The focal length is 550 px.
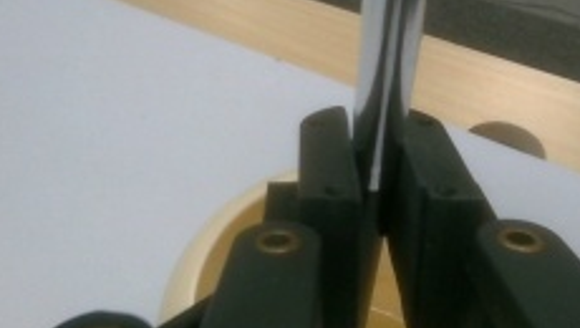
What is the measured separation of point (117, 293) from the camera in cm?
26.4

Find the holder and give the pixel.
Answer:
(215, 273)

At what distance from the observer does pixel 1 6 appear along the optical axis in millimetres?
435

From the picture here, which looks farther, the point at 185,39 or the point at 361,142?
the point at 185,39

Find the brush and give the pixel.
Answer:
(394, 13)

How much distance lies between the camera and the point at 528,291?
0.06 metres

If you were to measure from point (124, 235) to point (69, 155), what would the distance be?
7.3 cm

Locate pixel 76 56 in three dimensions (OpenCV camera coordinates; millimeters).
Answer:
(-149, -76, 385)

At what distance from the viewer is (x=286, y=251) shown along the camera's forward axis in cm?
6.9

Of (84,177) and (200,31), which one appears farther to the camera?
(200,31)

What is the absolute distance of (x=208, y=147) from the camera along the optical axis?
319 millimetres

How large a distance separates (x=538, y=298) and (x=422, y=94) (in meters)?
0.32

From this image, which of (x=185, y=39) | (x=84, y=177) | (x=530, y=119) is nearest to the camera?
(x=84, y=177)

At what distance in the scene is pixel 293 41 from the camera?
16.35 inches

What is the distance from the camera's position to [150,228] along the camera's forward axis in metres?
0.29

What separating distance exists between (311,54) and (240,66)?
0.213 ft

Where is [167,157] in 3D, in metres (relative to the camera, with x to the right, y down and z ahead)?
(-0.069, -0.004, 0.317)

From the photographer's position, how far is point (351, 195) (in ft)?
0.25

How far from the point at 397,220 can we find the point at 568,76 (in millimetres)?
1467
